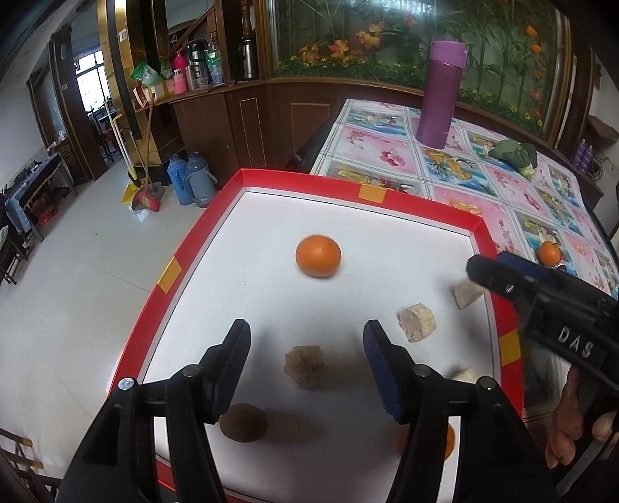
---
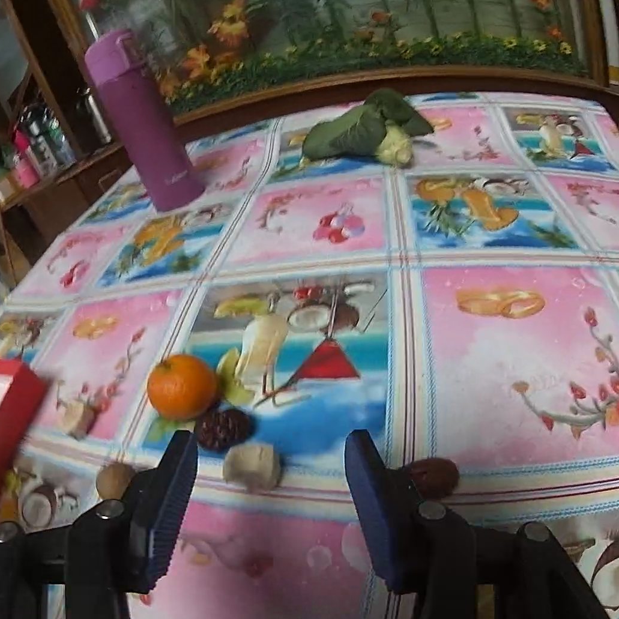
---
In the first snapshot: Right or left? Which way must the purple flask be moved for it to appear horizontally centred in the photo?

Left.

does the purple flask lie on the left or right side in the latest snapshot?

Left.

